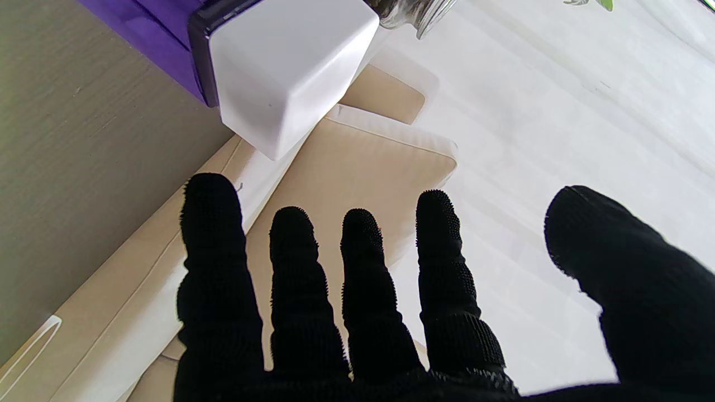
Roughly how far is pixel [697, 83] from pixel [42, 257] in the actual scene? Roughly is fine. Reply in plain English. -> My estimate is 108 centimeters.
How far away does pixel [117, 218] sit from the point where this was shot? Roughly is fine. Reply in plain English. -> I'd estimate 35 centimeters.
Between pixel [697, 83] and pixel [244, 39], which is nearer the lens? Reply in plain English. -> Closer: pixel [244, 39]
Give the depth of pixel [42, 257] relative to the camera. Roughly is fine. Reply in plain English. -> Approximately 28 centimeters.
